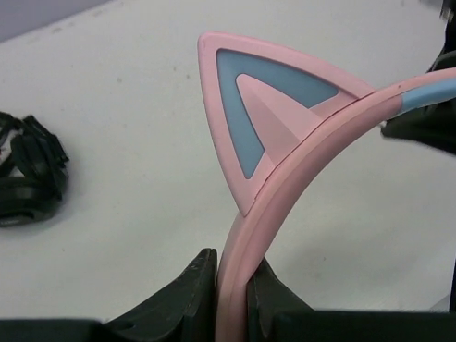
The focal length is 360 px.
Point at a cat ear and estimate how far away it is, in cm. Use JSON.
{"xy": [268, 92], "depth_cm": 10.3}
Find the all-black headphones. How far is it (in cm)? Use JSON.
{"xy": [9, 201], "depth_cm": 42.9}
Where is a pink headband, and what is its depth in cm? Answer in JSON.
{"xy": [285, 111], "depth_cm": 10.3}
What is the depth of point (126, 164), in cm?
52.5
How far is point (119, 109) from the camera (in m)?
0.556
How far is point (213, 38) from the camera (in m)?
0.102
